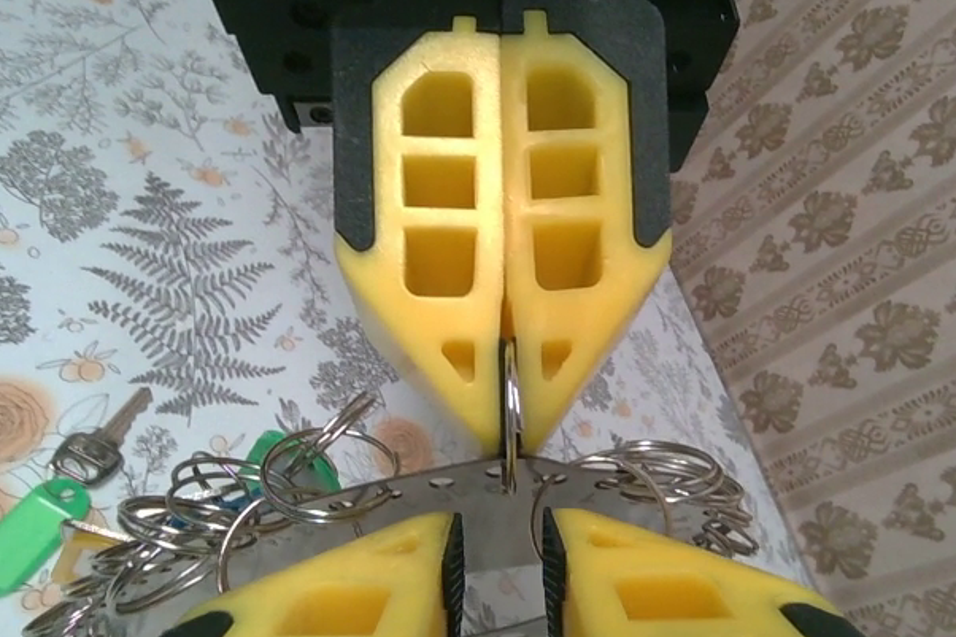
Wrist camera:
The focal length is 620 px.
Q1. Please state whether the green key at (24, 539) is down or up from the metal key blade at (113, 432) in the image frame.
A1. down

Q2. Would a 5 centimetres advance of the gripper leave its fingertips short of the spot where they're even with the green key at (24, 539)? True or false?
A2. true

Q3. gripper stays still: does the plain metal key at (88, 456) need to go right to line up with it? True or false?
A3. true

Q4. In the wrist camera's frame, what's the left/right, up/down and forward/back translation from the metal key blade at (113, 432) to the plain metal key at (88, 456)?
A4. left by 0.4 centimetres, down by 0.8 centimetres, back by 1.2 centimetres

